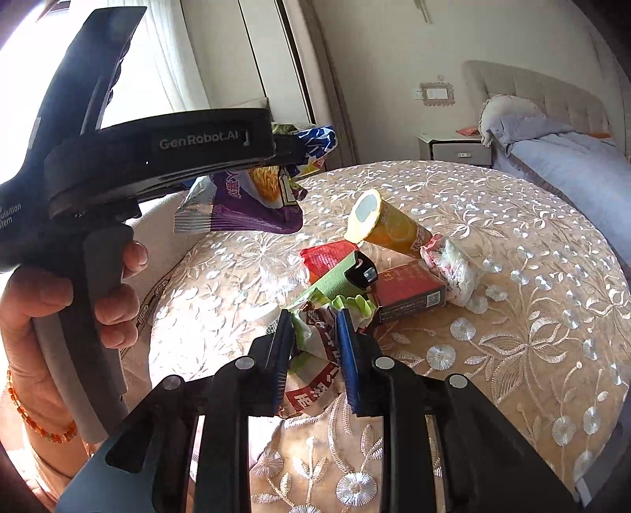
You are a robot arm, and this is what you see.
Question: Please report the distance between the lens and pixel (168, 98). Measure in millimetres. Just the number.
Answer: 1000

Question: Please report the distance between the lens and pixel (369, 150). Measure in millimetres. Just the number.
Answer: 1732

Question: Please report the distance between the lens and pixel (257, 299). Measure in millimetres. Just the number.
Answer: 268

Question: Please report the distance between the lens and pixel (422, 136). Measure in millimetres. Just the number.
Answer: 1474

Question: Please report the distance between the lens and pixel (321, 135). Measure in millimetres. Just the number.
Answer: 135

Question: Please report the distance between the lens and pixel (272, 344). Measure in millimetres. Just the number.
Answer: 92

